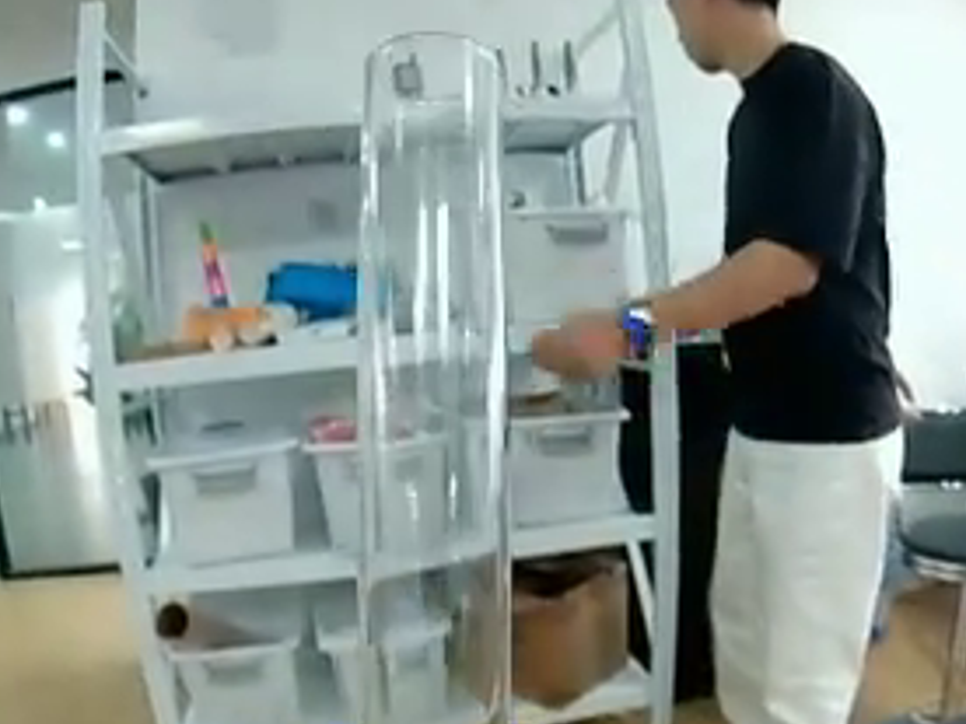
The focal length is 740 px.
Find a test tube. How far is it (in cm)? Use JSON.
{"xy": [428, 250], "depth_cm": 10.0}
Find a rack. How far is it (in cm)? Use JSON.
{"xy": [274, 180], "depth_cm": 172.4}
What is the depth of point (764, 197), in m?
0.910
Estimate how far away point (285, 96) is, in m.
1.750
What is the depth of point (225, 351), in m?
1.405
